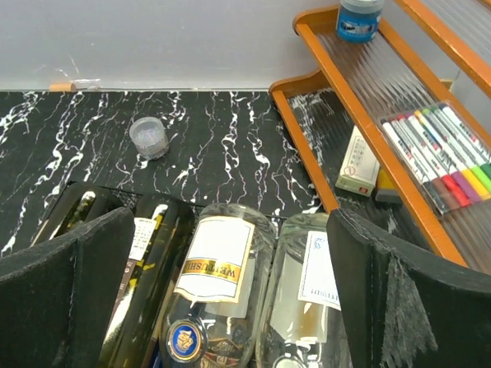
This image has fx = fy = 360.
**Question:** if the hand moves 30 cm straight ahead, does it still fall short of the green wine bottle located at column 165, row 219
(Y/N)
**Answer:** N.

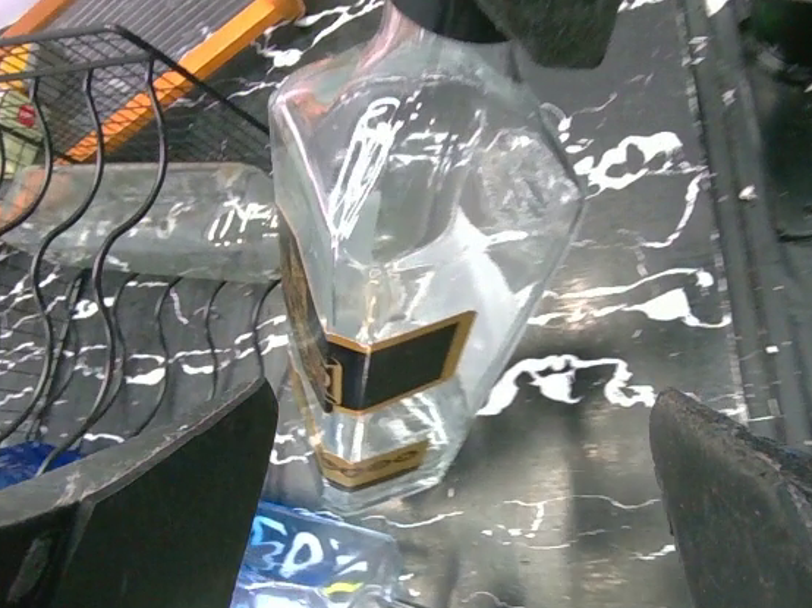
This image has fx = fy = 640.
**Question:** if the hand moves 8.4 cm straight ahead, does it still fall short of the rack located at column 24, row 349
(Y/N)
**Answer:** Y.

